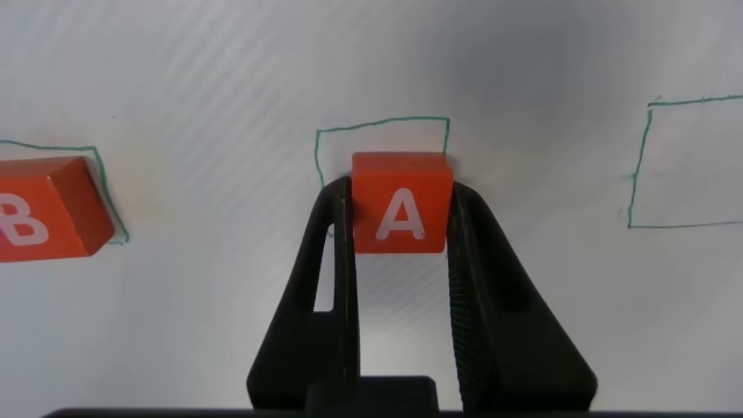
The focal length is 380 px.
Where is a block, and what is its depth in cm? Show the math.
Location: (55, 221)
Endpoints: (52, 157), (57, 258)
Span in pixels = √((57 − 52)² + (258 − 157)²) = 101 px
Physical span ≈ 3.2 cm
Depth = focal length × physical span ÷ span in pixels = 380 × 3.2 ÷ 101 = 12.0 cm
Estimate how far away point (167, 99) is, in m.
0.11
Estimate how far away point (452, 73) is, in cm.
11.2
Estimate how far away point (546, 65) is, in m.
0.11
